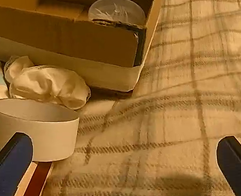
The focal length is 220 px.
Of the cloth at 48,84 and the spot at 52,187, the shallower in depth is the spot at 52,187.
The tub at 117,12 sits 225 millimeters from the camera.
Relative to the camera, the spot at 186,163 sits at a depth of 133 millimeters.
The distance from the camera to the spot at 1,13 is 193 millimeters.
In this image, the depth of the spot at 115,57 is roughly 209 millimeters.
